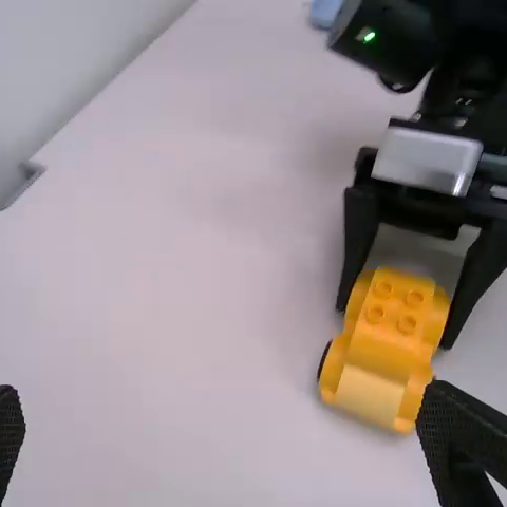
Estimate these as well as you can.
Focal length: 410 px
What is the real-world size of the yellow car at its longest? 88 mm.
